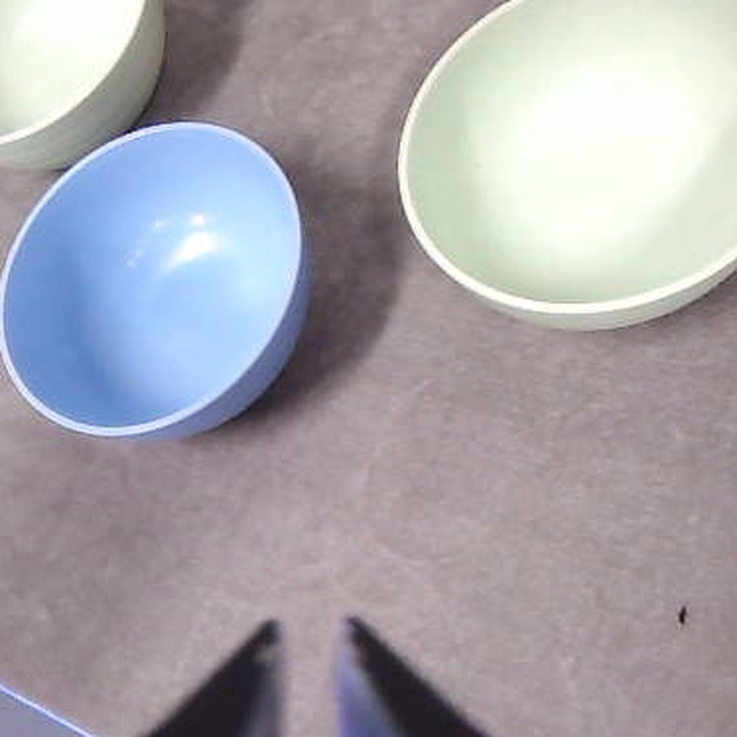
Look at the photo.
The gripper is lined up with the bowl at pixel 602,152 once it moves 11.7 centimetres right and 6.2 centimetres up.
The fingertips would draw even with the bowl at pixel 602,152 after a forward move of 26.5 centimetres.
